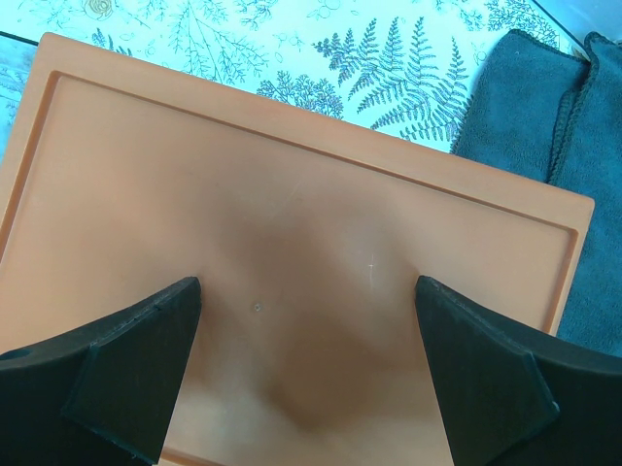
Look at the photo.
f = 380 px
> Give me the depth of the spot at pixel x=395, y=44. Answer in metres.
0.297
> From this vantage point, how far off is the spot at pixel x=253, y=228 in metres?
0.151
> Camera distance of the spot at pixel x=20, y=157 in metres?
0.148
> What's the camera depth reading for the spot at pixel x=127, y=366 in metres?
0.090
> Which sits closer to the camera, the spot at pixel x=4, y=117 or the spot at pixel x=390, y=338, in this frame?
spot at pixel x=390, y=338
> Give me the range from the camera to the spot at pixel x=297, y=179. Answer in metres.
0.151
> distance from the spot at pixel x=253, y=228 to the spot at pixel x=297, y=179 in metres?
0.026
